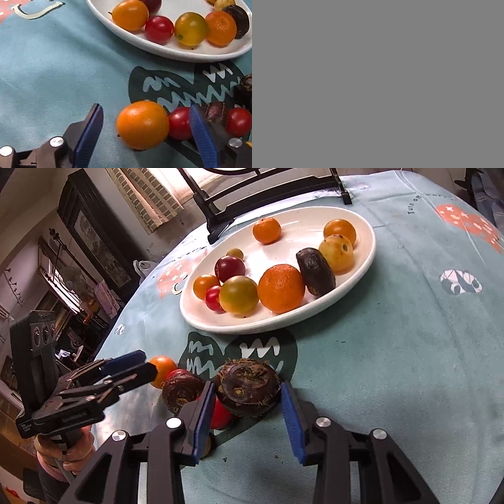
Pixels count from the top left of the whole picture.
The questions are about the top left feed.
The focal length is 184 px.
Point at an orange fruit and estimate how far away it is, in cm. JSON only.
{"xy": [142, 125], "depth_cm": 12.1}
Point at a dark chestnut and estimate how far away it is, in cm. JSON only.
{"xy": [215, 110], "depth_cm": 13.4}
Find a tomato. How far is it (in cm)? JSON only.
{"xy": [179, 123], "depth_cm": 13.4}
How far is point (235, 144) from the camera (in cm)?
6.9
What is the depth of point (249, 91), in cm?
15.3
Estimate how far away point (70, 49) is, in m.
0.18
